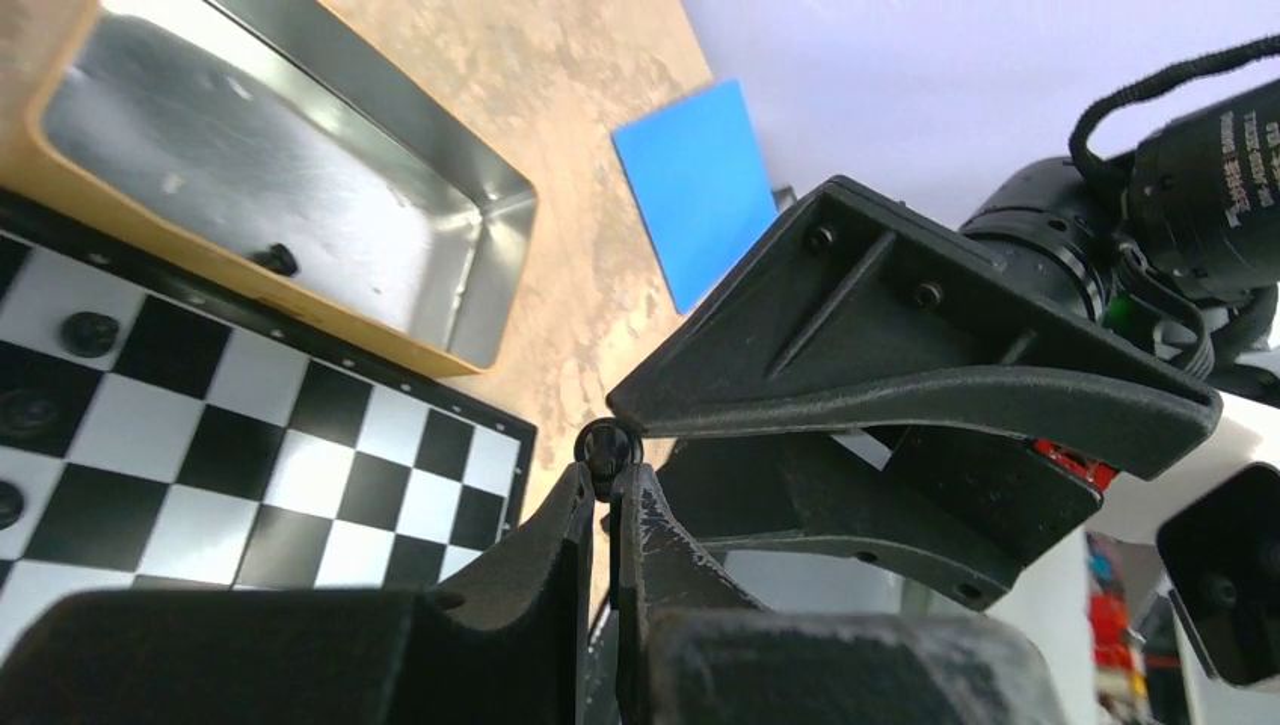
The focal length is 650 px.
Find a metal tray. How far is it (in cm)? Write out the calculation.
Pixel: (233, 109)
Edges: (262, 250), (363, 41)
Size in the image = √((363 - 262)² + (250 - 41)²) = 232 px
Actual size ≈ 10.3 cm
Depth = focal length · actual size / size in the image = 650 · 10.3 / 232 = 28.9 cm
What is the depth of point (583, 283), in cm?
46.1
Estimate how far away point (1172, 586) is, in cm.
17.5
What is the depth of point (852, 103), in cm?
68.1
